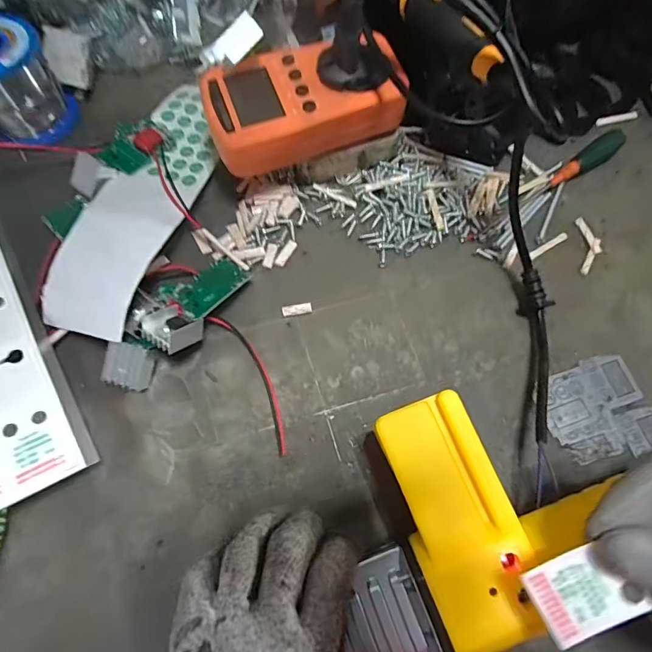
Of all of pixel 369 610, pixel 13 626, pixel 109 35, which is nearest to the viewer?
pixel 369 610

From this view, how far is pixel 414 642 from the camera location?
21.0cm

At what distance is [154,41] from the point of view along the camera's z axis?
35.6 centimetres

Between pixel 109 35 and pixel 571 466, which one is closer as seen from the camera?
pixel 571 466

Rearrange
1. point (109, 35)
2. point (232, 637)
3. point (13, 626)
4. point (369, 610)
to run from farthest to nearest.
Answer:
point (109, 35) → point (13, 626) → point (369, 610) → point (232, 637)

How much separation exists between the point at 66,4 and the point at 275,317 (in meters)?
0.29

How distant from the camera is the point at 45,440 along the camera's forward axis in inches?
9.83

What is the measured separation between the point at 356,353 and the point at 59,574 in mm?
211

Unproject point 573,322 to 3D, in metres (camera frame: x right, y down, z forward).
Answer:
(0.169, -0.002, 0.306)

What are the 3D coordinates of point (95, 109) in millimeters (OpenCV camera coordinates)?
(-185, -173, 358)

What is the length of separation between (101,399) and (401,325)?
195mm

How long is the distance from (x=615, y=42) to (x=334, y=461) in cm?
42.1

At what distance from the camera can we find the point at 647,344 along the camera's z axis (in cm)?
30.0

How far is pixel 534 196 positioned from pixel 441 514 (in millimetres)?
246

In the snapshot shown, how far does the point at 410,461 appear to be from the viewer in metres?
0.22

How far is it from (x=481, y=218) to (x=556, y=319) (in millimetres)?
89

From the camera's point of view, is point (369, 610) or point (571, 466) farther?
point (571, 466)

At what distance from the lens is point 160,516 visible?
0.26m

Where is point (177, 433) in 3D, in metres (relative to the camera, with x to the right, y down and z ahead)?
(-0.090, 0.066, 0.271)

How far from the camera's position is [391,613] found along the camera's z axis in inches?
8.44

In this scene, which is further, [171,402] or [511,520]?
[171,402]

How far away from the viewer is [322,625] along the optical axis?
0.19 metres

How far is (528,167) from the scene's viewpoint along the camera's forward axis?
0.34m
